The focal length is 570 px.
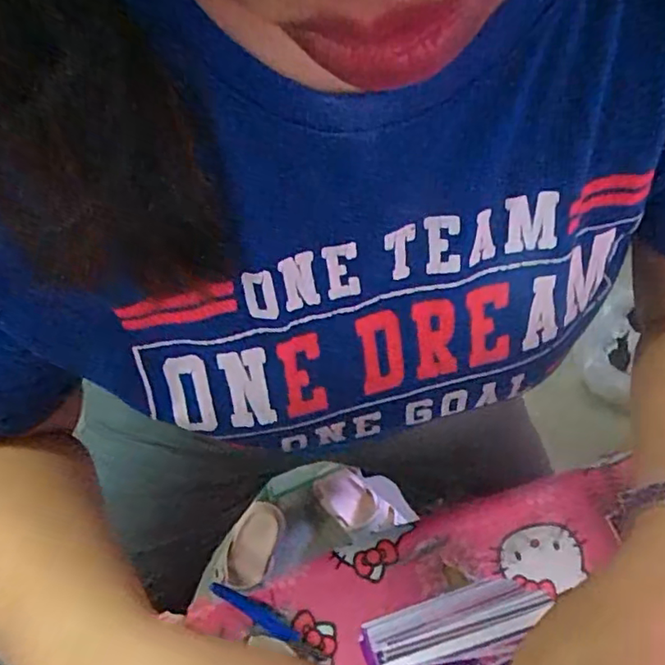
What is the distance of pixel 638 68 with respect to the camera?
0.728ft

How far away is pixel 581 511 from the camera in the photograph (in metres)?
0.554

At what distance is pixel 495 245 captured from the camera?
0.274m

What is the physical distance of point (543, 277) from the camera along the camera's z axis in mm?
286

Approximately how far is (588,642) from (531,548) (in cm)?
34.6

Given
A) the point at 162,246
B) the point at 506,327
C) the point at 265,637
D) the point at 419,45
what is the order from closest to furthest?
the point at 419,45 → the point at 162,246 → the point at 506,327 → the point at 265,637

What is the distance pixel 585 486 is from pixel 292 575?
296mm

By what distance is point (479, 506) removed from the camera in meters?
0.567

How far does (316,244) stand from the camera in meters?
0.256

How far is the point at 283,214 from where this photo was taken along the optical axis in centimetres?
24.1

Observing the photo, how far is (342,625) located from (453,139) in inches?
18.09

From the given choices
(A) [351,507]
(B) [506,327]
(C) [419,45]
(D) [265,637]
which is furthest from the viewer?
(A) [351,507]

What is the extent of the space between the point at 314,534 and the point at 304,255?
105.3 centimetres

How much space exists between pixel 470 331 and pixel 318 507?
1.005 metres

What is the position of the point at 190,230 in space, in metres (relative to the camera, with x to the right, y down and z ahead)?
(-0.058, -0.041, 0.231)

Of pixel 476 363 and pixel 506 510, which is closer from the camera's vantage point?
pixel 476 363

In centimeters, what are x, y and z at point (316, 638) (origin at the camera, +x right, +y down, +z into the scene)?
(-1.5, 27.9, 52.4)

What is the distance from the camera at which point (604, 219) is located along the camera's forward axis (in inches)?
11.06

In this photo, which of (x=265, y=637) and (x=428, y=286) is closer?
(x=428, y=286)

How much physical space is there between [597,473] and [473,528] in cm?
13.4

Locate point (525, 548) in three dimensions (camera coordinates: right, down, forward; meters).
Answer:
(0.185, 0.207, 0.550)

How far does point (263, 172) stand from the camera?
0.738 feet
